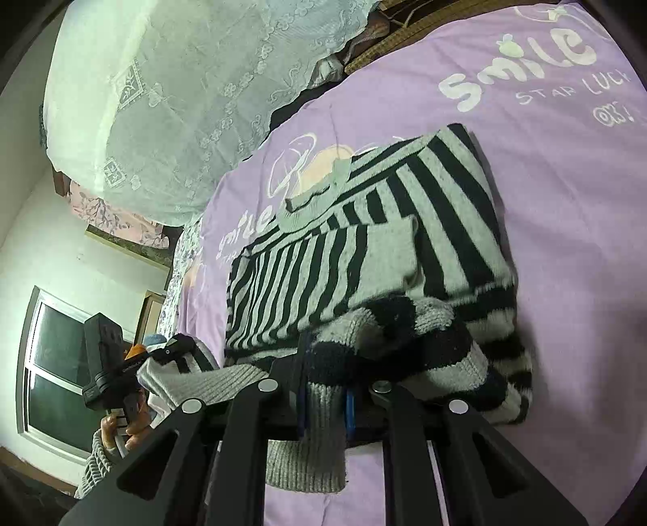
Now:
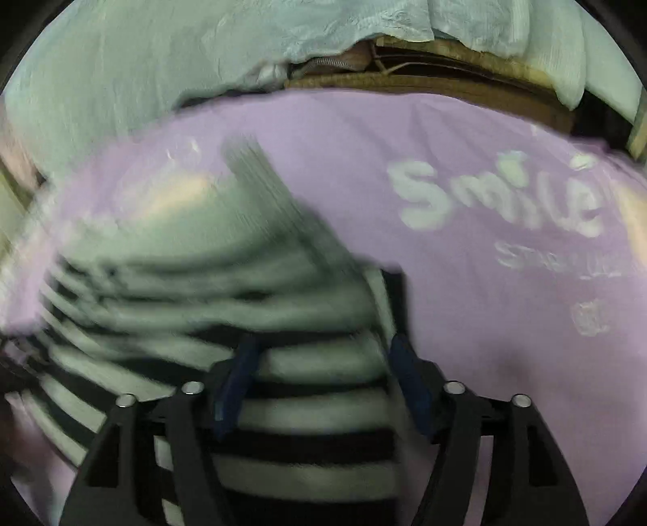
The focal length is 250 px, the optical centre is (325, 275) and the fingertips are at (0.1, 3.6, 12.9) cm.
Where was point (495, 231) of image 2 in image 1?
[515, 89]
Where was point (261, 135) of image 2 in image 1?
[351, 107]
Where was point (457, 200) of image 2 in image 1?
[485, 84]
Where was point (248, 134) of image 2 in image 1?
[342, 111]
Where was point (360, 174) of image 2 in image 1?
[425, 98]
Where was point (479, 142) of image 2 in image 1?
[482, 42]
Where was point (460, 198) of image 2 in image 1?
[486, 82]
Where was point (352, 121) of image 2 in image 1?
[402, 71]
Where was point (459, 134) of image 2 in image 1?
[468, 44]
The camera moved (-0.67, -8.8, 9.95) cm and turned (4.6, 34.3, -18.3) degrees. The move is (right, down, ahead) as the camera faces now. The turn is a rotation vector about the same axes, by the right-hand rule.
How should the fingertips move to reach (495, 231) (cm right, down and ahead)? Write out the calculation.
In image 1: (515, 89)
Lens distortion: too large to triangulate
Depth by eye ≈ 15.7 cm
Right of the camera ≈ 13.1 cm
Down from the camera ≈ -3.3 cm
From the fingertips = (right, down, depth) − fingertips = (13.1, -3.3, 15.7) − (0.1, 3.6, 12.9) = (13.0, -6.9, 2.8) cm
Would the fingertips close on that exact spot? no
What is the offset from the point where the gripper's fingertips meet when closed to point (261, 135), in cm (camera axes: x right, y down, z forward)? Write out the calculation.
In image 1: (351, 107)
Lens distortion: too large to triangulate
Depth by eye ≈ 25.6 cm
Right of the camera ≈ -7.5 cm
Down from the camera ≈ -16.6 cm
From the fingertips = (right, down, depth) − fingertips = (-7.5, -16.6, 25.6) − (0.1, 3.6, 12.9) = (-7.6, -20.2, 12.7) cm
Would the fingertips close on that exact spot? no
